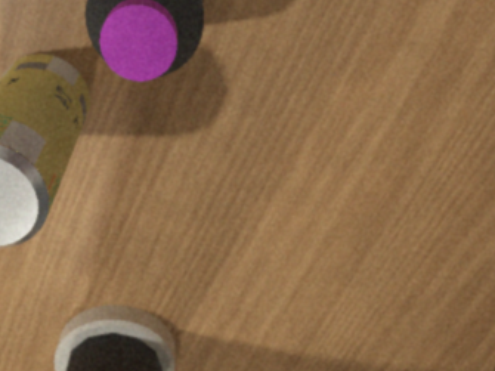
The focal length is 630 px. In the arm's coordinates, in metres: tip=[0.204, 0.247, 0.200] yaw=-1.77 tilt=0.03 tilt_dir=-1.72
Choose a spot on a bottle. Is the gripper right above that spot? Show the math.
Bottle: at (147, 8)
Spot straight below the gripper: (203, 8)
Gap right in the picture ≈ -0.022 m
Gap up in the picture ≈ 0.027 m
Picture right, in the arm's axes = (cos(yaw), sin(yaw)) = (cos(-1.77), sin(-1.77)) = (-0.198, -0.980)
Picture up, in the arm's axes = (-sin(yaw), cos(yaw)) = (0.980, -0.198)
Move = gap right · picture right + gap up · picture up = -0.022 · (-0.198, -0.980) + 0.027 · (0.980, -0.198) = (0.031, 0.016) m
Goal = tip + move = (0.204, 0.247) + (0.031, 0.016) = (0.235, 0.263) m
Length of the move = √(0.031² + 0.016²) = 0.035 m
Lined up (within 0.02 m)? 0.035 ≥ 0.02, so no
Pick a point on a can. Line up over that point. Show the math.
Can: at (9, 154)
Spot straight below the gripper: (203, 8)
Gap right in the picture ≈ -0.082 m
Gap up in the picture ≈ -0.029 m
Picture right, in the arm's axes = (cos(yaw), sin(yaw)) = (cos(-1.77), sin(-1.77)) = (-0.198, -0.980)
Picture up, in the arm's axes = (-sin(yaw), cos(yaw)) = (0.980, -0.198)
Move = gap right · picture right + gap up · picture up = -0.082 · (-0.198, -0.980) + (-0.029) · (0.980, -0.198) = (-0.012, 0.086) m
Goal = tip + move = (0.204, 0.247) + (-0.012, 0.086) = (0.192, 0.333) m
Length of the move = √((-0.012)² + 0.086²) = 0.087 m
Lined up before the move (within 0.02 m)? 0.087 ≥ 0.02, so no
